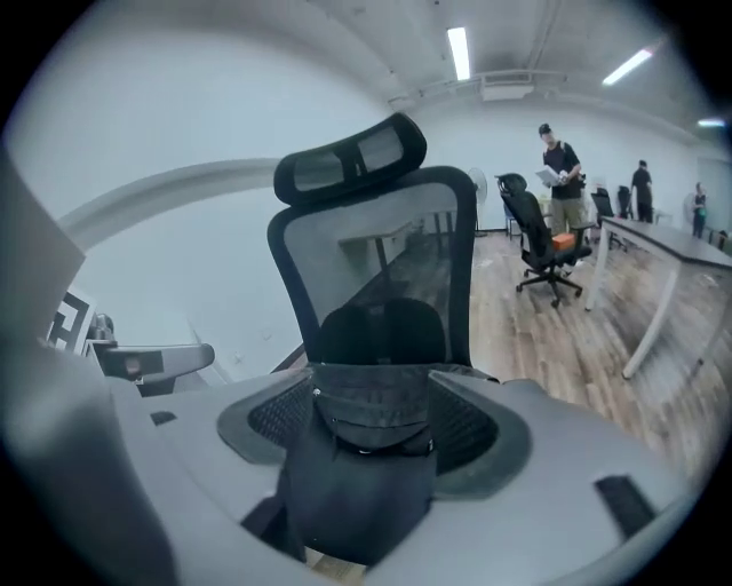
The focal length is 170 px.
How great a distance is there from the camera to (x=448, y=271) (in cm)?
35.3

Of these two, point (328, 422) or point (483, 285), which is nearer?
point (328, 422)

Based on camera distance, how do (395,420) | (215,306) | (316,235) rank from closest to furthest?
1. (395,420)
2. (316,235)
3. (215,306)

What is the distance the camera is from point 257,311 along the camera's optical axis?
1034mm

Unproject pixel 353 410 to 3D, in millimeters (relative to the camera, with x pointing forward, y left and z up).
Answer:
(342, 31, -271)

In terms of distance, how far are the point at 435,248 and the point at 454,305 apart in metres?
0.131

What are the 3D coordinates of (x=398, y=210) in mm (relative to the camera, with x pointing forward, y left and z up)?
(360, -68, 177)

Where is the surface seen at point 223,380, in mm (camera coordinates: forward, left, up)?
(795, 873, -550)

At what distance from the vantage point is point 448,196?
1.046ft

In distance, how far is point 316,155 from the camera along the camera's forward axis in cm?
36.0

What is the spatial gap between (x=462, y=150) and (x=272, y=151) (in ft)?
11.885

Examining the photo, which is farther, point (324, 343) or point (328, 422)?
point (324, 343)

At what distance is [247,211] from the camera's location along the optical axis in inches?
37.22

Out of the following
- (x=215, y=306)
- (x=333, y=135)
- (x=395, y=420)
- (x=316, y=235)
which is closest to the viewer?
(x=395, y=420)

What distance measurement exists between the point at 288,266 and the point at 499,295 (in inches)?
67.73

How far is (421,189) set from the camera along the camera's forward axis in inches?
13.12

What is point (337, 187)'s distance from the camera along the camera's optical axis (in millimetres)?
366

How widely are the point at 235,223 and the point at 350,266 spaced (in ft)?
3.255

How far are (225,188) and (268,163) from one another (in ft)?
1.107

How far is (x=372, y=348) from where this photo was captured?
0.422 m

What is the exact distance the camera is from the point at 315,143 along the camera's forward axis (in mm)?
1168

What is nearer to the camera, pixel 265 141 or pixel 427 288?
pixel 427 288

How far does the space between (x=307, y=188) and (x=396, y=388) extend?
52.6 centimetres
